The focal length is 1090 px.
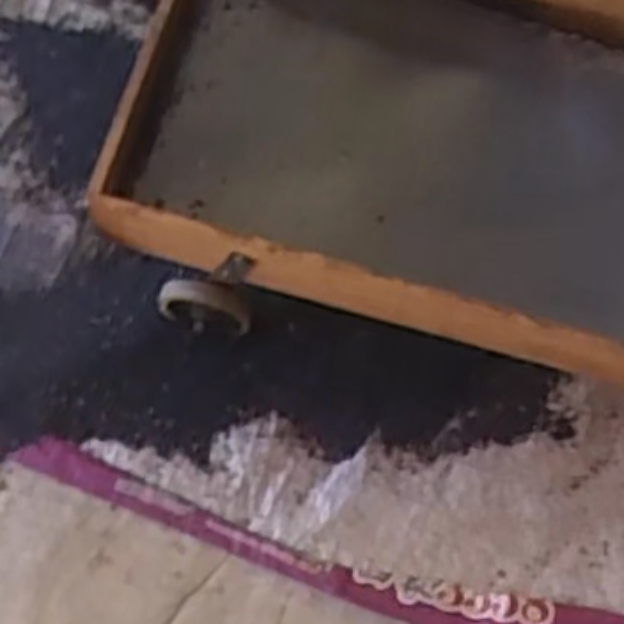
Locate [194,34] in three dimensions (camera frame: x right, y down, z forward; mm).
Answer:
(-155, -367, 1465)

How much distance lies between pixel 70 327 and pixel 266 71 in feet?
1.402

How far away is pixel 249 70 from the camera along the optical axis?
146.4 centimetres

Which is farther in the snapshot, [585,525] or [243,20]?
[243,20]

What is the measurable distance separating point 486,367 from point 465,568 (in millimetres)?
250

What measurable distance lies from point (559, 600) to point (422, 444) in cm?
25.4

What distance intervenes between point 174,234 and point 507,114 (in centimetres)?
52.9

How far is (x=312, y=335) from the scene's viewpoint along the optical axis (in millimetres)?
1393

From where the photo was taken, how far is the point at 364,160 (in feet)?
4.797

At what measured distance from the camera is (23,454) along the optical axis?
1427mm

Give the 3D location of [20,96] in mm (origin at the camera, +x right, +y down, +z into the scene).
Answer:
(-428, -318, 1656)

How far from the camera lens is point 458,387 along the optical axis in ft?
4.549

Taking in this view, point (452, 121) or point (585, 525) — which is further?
point (452, 121)

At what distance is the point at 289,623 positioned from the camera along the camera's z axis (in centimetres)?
132.7

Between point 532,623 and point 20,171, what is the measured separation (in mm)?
947

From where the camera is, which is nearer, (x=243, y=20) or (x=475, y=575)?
(x=475, y=575)

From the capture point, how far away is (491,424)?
1388 mm

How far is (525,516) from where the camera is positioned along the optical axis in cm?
132.4

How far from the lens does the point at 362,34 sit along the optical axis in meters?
1.499

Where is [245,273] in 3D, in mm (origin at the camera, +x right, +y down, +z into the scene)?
(-79, -46, 1327)

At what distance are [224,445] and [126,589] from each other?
20.8cm
